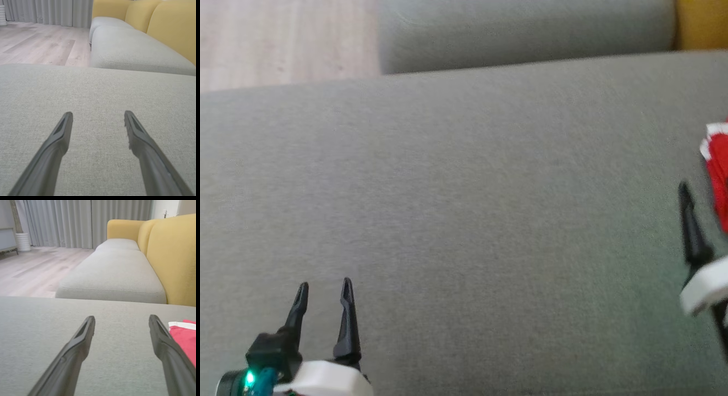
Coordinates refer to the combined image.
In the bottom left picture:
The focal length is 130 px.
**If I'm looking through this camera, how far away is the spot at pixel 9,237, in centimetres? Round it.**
284 cm

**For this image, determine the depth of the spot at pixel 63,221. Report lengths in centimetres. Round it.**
363 cm

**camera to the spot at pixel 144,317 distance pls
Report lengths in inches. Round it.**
14 in

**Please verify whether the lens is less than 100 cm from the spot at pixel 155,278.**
yep

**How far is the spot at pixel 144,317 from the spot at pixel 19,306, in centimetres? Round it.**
38 cm

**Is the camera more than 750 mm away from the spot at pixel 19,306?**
nope

